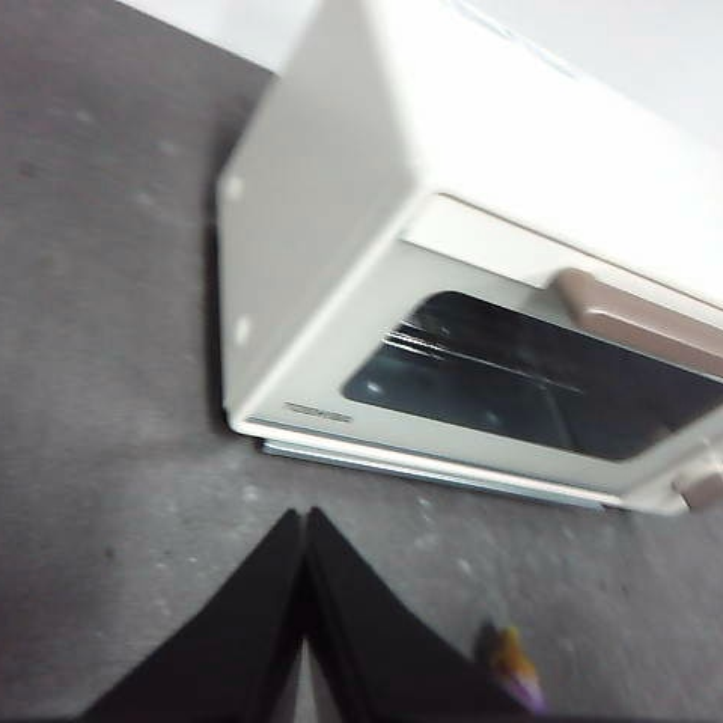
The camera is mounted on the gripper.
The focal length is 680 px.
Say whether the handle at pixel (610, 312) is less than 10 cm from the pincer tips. no
